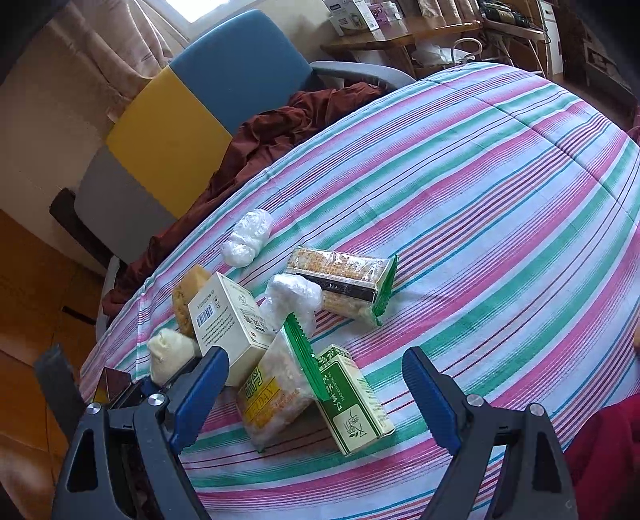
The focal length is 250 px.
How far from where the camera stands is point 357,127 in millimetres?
308

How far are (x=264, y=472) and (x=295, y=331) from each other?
136mm

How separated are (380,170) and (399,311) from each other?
16.5 centimetres

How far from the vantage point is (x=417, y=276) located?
0.182m

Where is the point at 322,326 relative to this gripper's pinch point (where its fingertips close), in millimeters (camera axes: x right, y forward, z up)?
(5, 74, -2)

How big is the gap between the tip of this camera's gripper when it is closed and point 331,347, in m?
0.034

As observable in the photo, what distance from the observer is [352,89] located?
0.414m

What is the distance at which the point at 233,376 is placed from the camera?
0.572 ft

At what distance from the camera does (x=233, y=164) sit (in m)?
0.464

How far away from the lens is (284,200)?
30.5cm

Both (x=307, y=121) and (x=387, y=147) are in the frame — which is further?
(x=307, y=121)

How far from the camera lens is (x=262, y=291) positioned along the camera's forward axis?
256mm

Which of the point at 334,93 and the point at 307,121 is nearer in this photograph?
the point at 334,93

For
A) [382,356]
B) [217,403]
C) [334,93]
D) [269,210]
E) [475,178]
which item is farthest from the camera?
[334,93]

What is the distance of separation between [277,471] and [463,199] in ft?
0.951

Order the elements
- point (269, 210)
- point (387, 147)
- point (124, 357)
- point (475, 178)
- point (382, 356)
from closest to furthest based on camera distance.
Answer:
point (382, 356) → point (475, 178) → point (387, 147) → point (269, 210) → point (124, 357)

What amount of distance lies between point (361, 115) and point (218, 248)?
299 mm

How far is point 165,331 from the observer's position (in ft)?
0.644

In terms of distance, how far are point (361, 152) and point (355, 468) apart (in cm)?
32.9

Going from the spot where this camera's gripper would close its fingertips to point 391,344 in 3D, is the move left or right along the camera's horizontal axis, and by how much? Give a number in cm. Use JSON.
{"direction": "right", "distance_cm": 5.5}

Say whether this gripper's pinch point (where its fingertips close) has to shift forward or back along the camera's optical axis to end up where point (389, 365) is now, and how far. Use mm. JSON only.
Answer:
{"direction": "forward", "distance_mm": 33}

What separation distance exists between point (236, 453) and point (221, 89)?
0.926m

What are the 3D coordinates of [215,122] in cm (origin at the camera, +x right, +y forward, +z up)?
(-33.6, 66.1, 53.4)

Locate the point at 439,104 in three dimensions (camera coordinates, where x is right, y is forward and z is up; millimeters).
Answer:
(181, 254, 254)

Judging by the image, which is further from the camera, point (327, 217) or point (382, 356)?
point (327, 217)

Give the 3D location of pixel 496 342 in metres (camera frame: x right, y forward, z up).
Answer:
(0.123, 0.130, -0.043)

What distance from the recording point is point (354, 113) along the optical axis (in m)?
0.330
